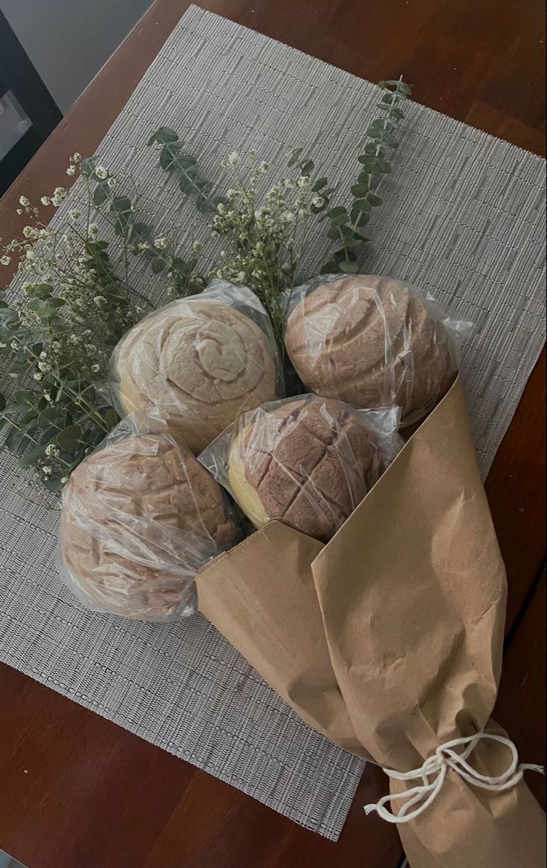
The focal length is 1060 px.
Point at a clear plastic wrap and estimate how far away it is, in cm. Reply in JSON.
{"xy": [142, 522], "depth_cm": 60.3}
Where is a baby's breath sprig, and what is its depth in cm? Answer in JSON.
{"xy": [264, 232], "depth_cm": 69.2}
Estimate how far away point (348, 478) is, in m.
0.601
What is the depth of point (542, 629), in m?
0.646
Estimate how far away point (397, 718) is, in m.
0.578
